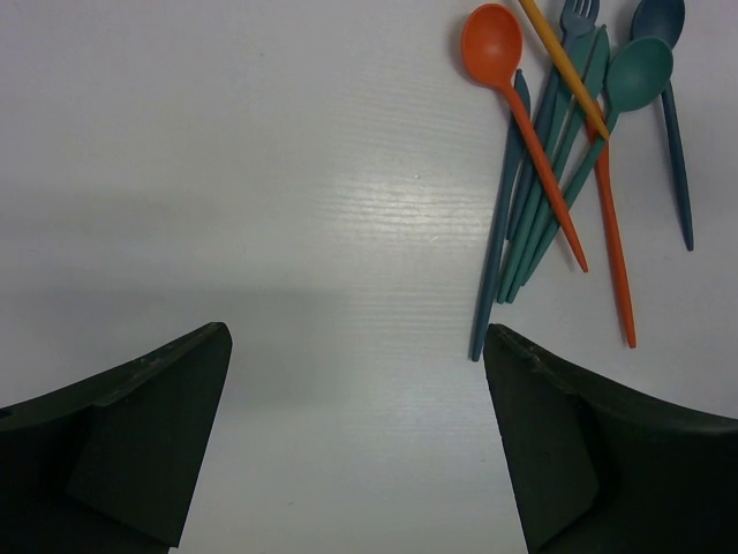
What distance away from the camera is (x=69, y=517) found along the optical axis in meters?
0.072

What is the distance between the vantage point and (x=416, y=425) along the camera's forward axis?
29.7cm

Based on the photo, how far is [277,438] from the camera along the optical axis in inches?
11.00

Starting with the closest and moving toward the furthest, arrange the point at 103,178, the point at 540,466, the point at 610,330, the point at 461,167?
1. the point at 540,466
2. the point at 103,178
3. the point at 461,167
4. the point at 610,330

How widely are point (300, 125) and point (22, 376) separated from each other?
21.0 centimetres

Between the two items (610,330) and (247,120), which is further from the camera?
(610,330)

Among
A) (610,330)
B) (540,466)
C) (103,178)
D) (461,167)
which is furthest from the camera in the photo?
(610,330)

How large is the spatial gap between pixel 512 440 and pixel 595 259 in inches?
8.97

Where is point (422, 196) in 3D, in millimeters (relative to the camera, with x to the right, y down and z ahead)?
(31, -53, 279)

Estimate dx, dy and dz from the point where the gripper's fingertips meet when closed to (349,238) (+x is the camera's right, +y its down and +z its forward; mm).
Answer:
(-8, -43, 124)

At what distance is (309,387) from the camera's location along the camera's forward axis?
280 millimetres

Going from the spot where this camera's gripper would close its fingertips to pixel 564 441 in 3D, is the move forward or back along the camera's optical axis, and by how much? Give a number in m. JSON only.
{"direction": "back", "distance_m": 0.060}

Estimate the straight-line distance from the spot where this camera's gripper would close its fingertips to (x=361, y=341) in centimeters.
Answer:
13.4

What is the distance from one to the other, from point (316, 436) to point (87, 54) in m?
0.251

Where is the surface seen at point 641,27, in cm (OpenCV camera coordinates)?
(17.0, -16.1, 28.0)

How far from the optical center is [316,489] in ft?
0.946

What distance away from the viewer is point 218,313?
0.264m

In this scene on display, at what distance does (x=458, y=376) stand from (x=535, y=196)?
0.416 ft

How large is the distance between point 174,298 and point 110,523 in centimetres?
19.0

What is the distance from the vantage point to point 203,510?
0.275 meters

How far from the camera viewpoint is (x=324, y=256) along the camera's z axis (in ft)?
0.892

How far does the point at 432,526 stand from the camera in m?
0.308

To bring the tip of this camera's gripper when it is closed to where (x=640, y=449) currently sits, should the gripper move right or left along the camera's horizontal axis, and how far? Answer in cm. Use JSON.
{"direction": "right", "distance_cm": 4.5}

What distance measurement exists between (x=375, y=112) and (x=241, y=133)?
0.079m

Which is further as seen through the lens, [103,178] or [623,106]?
[623,106]

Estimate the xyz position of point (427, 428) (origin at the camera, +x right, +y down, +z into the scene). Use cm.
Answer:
(3.7, 9.6, 29.8)

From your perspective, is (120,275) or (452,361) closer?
(120,275)
